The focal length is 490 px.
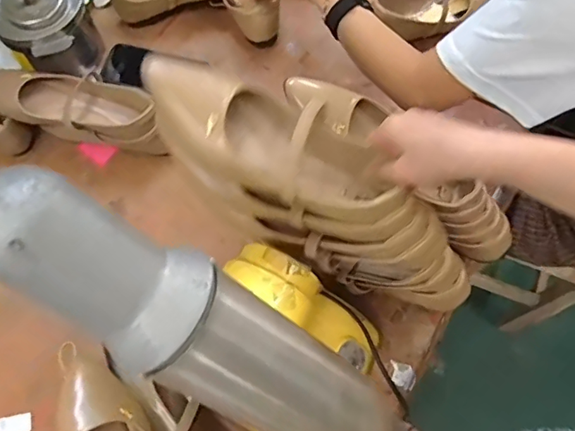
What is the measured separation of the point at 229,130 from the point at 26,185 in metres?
0.310

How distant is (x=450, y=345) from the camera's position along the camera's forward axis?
4.616ft

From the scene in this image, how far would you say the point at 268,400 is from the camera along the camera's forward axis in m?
0.243

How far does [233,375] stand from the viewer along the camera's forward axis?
0.228m

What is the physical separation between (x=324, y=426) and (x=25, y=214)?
187 mm

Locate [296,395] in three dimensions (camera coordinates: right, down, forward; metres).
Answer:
(0.005, 0.092, 0.252)

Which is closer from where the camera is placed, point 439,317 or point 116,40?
point 439,317

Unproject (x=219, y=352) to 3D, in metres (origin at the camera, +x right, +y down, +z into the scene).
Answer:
(-0.030, 0.062, 0.222)

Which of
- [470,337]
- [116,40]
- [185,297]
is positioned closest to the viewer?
[185,297]

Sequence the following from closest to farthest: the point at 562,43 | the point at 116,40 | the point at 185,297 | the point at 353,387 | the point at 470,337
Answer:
1. the point at 185,297
2. the point at 353,387
3. the point at 562,43
4. the point at 116,40
5. the point at 470,337

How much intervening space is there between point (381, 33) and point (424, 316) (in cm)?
37.3

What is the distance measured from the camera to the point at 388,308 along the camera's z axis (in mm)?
654

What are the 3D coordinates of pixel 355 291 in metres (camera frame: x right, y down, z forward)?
(0.083, 0.093, 0.604)

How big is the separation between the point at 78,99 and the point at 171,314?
2.009 feet

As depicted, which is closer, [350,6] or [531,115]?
[531,115]

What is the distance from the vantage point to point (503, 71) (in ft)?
1.776

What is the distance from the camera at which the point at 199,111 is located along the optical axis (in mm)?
425

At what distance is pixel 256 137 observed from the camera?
45.9 centimetres

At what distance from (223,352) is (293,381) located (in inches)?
1.86

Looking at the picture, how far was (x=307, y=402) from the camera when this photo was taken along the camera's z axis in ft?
0.846

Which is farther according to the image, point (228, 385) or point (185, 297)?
point (228, 385)

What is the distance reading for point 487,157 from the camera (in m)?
0.394

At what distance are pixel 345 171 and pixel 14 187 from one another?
1.134ft
